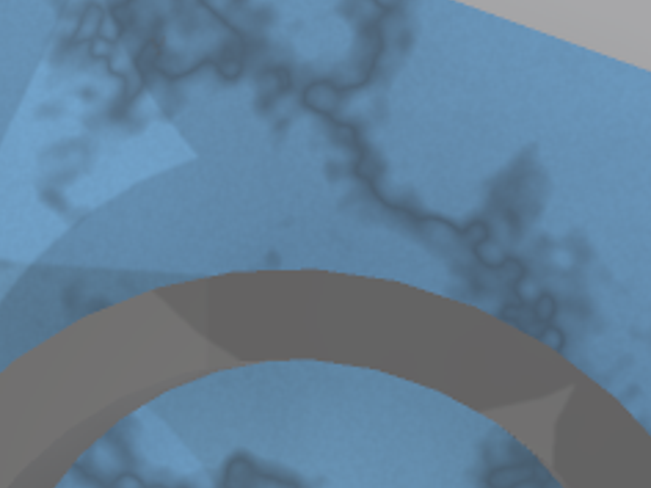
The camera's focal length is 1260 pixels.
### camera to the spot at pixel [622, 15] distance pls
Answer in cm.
Roughly 15.2 cm

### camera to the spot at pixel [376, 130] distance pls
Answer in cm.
Roughly 15.2 cm

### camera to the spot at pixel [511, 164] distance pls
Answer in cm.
Roughly 15.0 cm

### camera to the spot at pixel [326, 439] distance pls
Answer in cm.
Roughly 14.9 cm

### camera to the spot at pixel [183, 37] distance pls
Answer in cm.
Roughly 15.5 cm

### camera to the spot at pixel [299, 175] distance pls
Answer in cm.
Roughly 15.2 cm

